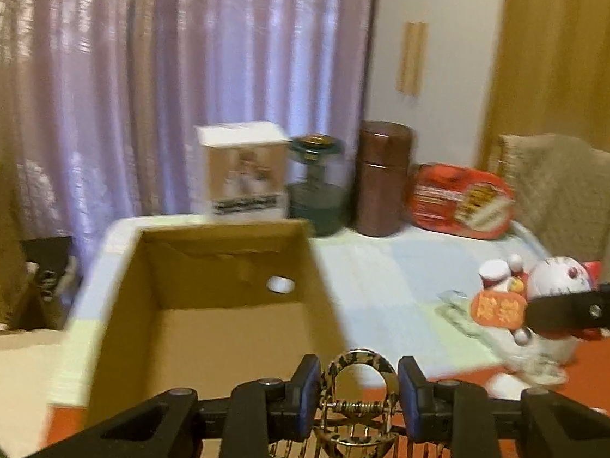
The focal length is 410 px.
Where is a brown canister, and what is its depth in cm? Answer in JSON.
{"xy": [385, 144], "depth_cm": 67.3}
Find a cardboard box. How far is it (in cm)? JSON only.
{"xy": [197, 315], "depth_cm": 51.7}
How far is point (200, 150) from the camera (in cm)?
58.3
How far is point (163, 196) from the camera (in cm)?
147.3
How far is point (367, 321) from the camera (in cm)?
55.7
